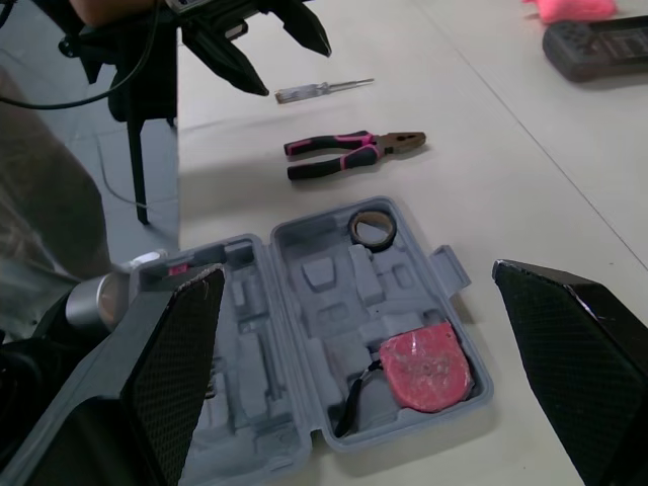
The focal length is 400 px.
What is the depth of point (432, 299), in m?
0.316
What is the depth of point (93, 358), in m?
0.062
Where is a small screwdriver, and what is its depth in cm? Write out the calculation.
Position in the image: (324, 89)
Edges: (276, 98), (373, 78)
Size in the image = sqrt((373 - 276)**2 + (98 - 78)**2) = 99 px
Actual size ~ 12.9 cm
Distance from the camera = focal length * actual size / size in the image = 400 * 12.9 / 99 = 52.1 cm
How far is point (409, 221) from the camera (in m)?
0.377
